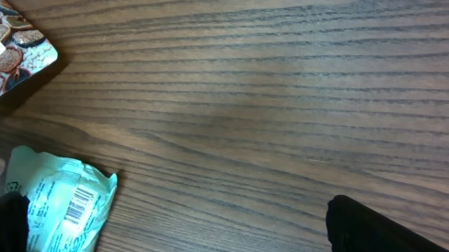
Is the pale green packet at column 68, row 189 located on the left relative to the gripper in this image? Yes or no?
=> yes
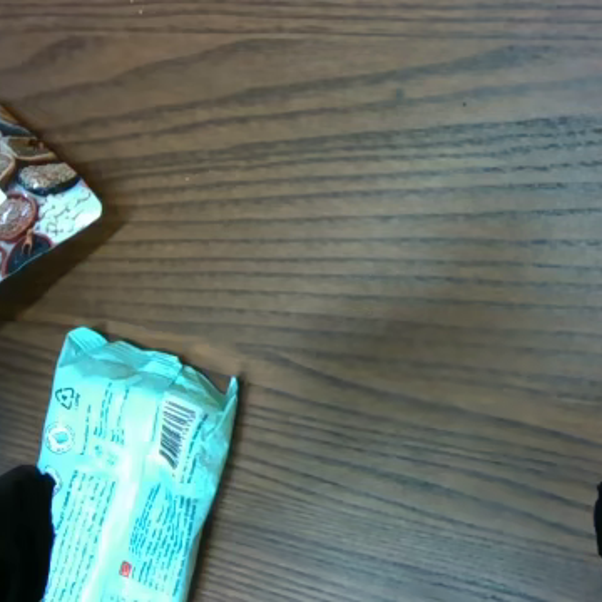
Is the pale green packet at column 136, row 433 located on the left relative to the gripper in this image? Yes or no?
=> yes
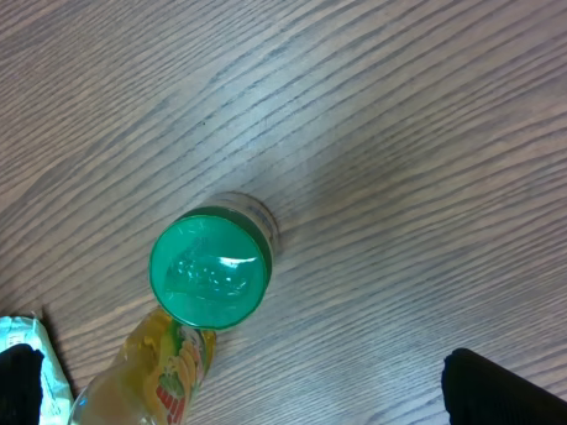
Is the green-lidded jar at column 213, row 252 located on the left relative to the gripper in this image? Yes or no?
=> yes
